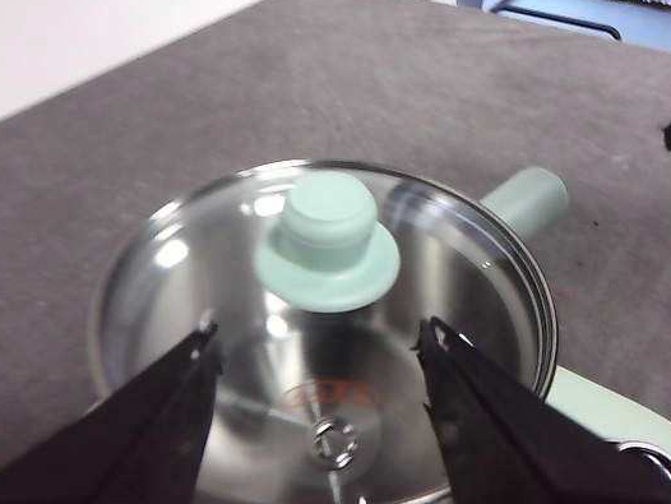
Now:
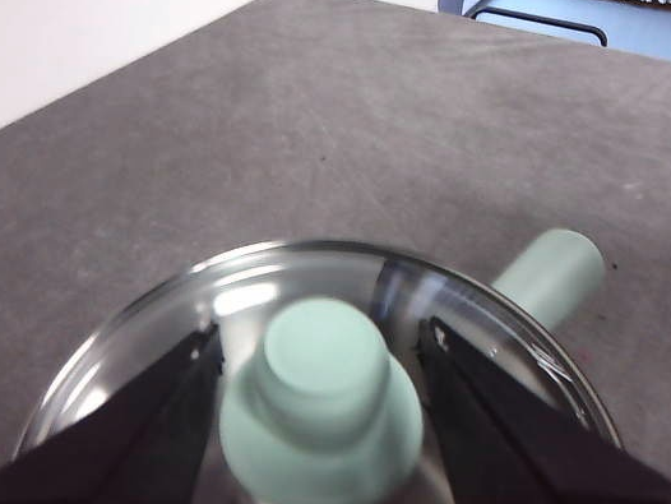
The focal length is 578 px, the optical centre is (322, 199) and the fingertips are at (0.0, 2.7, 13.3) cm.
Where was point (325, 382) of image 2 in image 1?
[332, 214]
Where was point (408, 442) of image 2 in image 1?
[389, 267]
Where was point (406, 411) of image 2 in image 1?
[387, 253]
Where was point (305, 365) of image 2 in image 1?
[319, 206]
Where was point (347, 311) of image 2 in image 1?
[350, 179]
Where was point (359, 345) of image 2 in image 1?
[356, 196]
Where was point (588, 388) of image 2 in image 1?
[539, 273]
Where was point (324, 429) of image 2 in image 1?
[329, 245]
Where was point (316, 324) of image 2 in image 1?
[327, 185]
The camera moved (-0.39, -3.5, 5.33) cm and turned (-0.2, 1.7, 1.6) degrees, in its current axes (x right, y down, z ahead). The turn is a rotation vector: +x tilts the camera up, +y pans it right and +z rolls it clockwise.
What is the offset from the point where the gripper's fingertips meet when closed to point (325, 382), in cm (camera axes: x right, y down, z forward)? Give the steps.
Same point in image 1: (332, 214)
Lens distortion: small
Without the rotation = (332, 214) rotated by (0.2, -1.7, -1.6) degrees = (315, 212)
Parallax in y = 212 - 382 = -170 px
Pixels from centre = 212 - 199 = 13 px
Depth = (focal length * move down - pixels from centre * move ahead) / parallax = (578 * (-3.5) - 13 * 5.33) / (-170) = (-2023 - 69.29) / (-170) = -2092.29 / (-170) = 12.3 cm
Right of the camera = (x - centre x) * depth / focal length = (325 - 322) * 12.3 / 578 = 0.1 cm
Down from the camera = (y - centre y) * depth / focal length = (382 - 199) * 12.3 / 578 = 3.9 cm
Offset = (right, down, depth) - fingertips = (0.1, 3.9, 12.3) - (0.0, 2.7, 13.3) = (0.1, 1.2, -1.0) cm
Would closing now pinch that exact spot? yes
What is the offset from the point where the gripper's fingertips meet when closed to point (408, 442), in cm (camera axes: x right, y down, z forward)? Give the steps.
Same point in image 1: (389, 267)
Lens distortion: small
Without the rotation = (389, 267) rotated by (0.2, -1.7, -1.6) degrees = (373, 263)
Parallax in y = 263 - 442 = -179 px
Pixels from centre = 263 - 199 = 64 px
Depth = (focal length * move down - pixels from centre * move ahead) / parallax = (578 * (-3.5) - 64 * 5.33) / (-179) = (-2023 - 341.12) / (-179) = -2364.12 / (-179) = 13.2 cm
Right of the camera = (x - centre x) * depth / focal length = (408 - 322) * 13.2 / 578 = 2.0 cm
Down from the camera = (y - centre y) * depth / focal length = (442 - 199) * 13.2 / 578 = 5.5 cm
Offset = (right, down, depth) - fingertips = (2.0, 5.5, 13.2) - (0.0, 2.7, 13.3) = (2.0, 2.8, -0.1) cm
Would closing now pinch that exact spot? no
